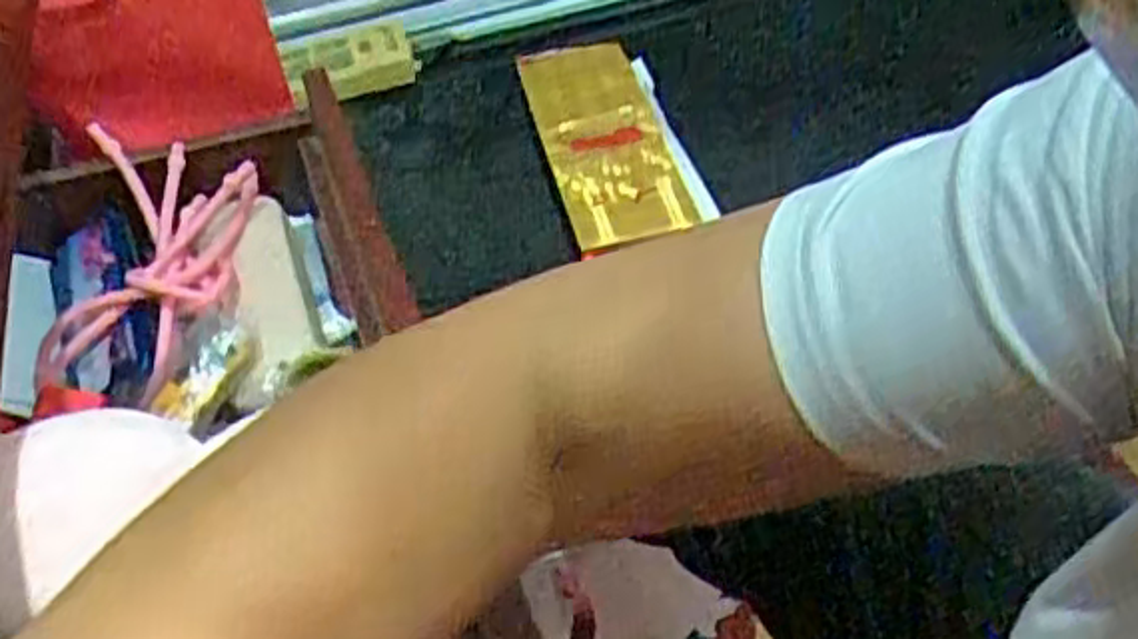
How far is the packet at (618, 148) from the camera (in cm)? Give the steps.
Opposite edges: (581, 45), (649, 237)
True size ~ 18.3 cm
Size in pixels = sqrt((649 - 581)**2 + (237 - 45)**2) = 204 px
Focal length ~ 1140 px
Depth = focal length * true size / size in pixels = 1140 * 18.3 / 204 = 102.3 cm
